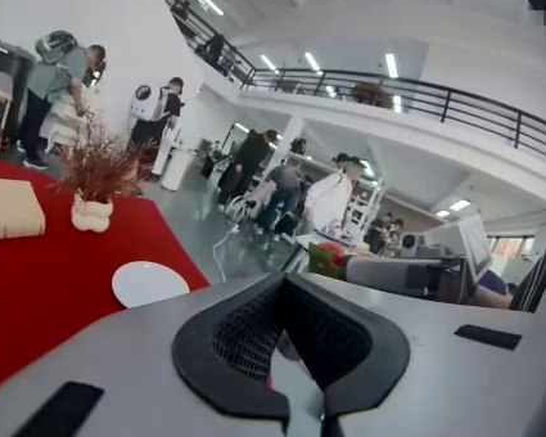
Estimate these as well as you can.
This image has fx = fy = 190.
farther of the plate @ (149, 283) and the surface at (221, 234): the surface at (221, 234)
which farther the surface at (104, 222) vs the surface at (275, 85): the surface at (275, 85)
depth reading for the surface at (240, 71): 4.40 m
closer to camera (the surface at (189, 88) vs the surface at (204, 66)): the surface at (189, 88)
the surface at (413, 18) z distance from camera: 2.06 m
the surface at (240, 71)–the plate @ (149, 283) distance: 5.85 m
straight-line distance the surface at (221, 234) to the surface at (104, 222): 2.29 m
